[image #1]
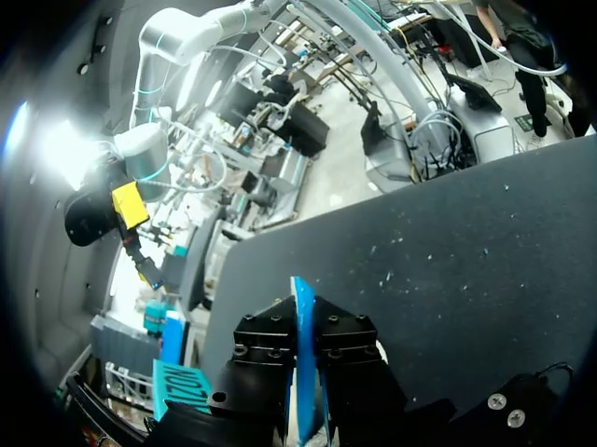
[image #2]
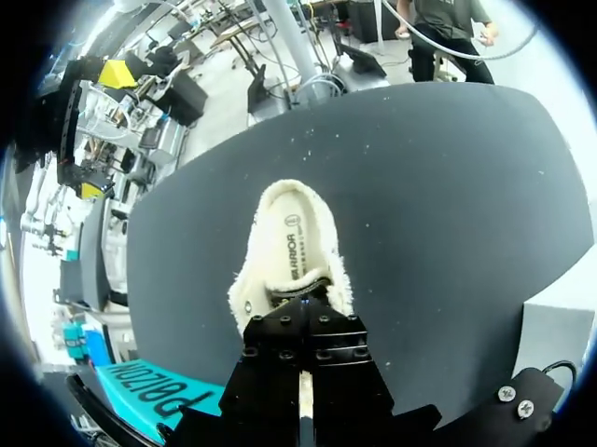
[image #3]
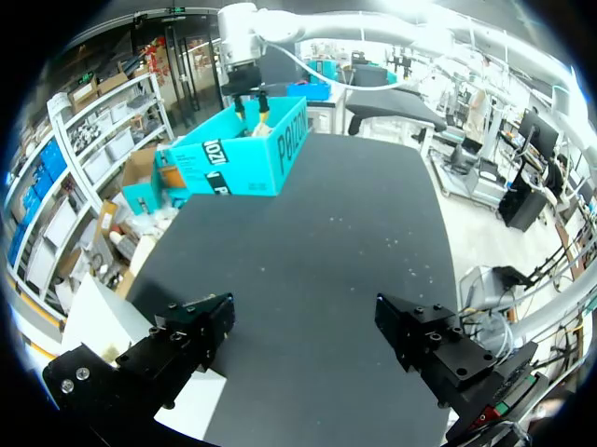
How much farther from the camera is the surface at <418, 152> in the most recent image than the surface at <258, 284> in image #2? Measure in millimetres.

466

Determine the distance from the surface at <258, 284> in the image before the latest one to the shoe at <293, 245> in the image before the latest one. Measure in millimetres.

68

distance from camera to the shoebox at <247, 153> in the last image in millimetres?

385

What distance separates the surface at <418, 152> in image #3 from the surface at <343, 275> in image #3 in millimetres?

581

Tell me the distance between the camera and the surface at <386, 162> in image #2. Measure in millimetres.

213

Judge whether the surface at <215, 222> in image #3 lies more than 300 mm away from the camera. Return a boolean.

True

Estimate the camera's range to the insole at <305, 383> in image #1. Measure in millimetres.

81

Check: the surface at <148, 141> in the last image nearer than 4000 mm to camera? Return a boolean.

True

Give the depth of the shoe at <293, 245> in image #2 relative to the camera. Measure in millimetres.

201

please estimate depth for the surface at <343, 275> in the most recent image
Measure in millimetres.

330

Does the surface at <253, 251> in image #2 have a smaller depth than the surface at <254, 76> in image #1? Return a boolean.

True

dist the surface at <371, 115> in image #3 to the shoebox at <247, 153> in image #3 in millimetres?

1052

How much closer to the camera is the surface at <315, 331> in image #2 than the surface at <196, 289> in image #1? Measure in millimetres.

926

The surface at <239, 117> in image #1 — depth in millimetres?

1860

